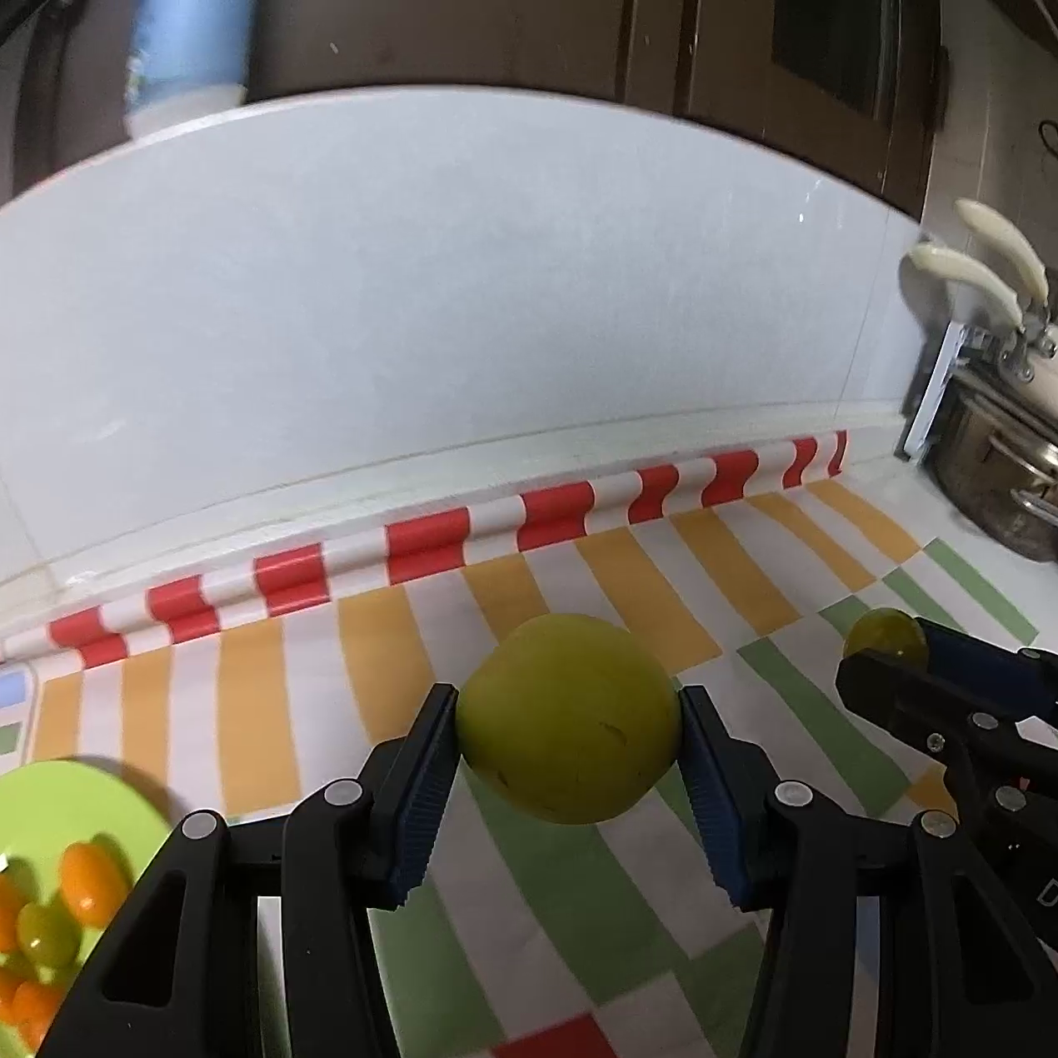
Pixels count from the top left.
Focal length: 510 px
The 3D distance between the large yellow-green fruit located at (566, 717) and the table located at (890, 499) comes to 41.6cm.
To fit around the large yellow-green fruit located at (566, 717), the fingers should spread 4.3cm.
